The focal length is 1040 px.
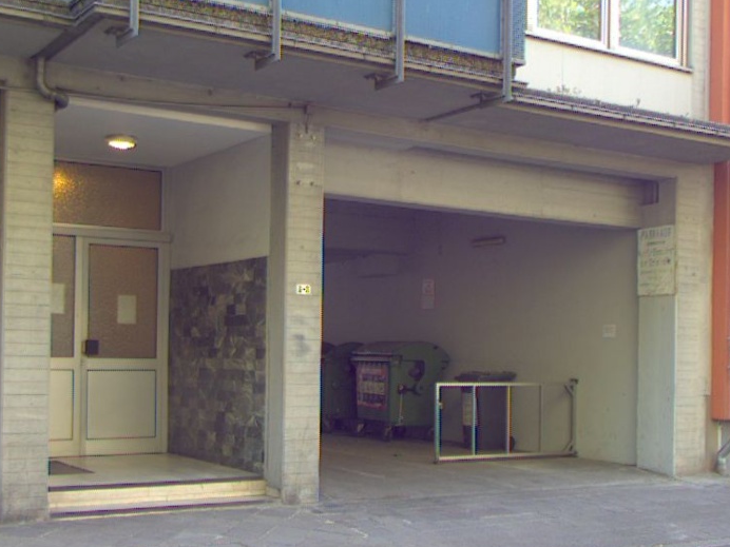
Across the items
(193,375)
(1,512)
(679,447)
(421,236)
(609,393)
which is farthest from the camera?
(421,236)

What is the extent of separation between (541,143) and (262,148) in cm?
325

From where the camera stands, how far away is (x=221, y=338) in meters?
10.3

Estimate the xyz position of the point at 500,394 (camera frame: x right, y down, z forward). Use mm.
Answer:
(1680, 1476, 13190)

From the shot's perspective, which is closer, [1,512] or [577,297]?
[1,512]

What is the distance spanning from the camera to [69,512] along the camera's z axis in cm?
807

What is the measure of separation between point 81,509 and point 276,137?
362 cm

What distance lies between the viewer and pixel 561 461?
1228 cm

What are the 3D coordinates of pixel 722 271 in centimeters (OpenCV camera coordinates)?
(417, -1, 1266)

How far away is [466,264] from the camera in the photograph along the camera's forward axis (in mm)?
15687

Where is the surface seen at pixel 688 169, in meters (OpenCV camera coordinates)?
(3.78, -1.16, 12.71)

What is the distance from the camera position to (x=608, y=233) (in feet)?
44.1

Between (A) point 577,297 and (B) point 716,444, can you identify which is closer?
(B) point 716,444

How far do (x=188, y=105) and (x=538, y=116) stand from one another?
11.5ft

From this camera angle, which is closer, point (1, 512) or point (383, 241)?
point (1, 512)

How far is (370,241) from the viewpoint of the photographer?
16.4 meters

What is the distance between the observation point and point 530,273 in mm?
14502

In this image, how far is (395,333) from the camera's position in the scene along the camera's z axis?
15462 millimetres

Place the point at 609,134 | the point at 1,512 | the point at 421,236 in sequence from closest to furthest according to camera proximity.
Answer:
1. the point at 1,512
2. the point at 609,134
3. the point at 421,236

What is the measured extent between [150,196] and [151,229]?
49cm

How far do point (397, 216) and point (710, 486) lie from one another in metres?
6.99

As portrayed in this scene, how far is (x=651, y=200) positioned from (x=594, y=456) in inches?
119

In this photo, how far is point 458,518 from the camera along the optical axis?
891cm
